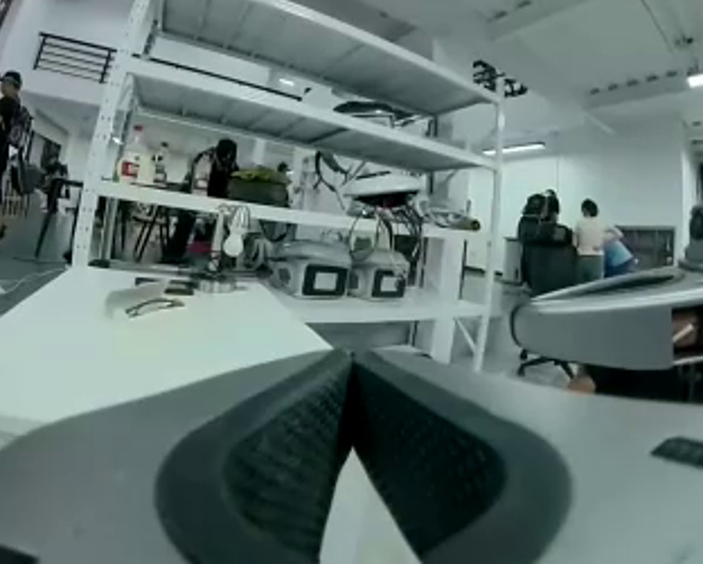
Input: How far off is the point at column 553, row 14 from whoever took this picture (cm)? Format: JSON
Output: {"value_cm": 176.3}
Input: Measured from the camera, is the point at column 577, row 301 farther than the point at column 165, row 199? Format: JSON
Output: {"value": false}
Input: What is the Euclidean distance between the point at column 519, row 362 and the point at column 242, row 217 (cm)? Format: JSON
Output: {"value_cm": 259.2}
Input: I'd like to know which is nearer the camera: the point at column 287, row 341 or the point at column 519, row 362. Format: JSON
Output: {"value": "point at column 287, row 341"}
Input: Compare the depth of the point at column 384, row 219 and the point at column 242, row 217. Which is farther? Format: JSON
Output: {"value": "point at column 384, row 219"}
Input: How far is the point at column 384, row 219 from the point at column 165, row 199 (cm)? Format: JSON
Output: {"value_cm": 86.4}
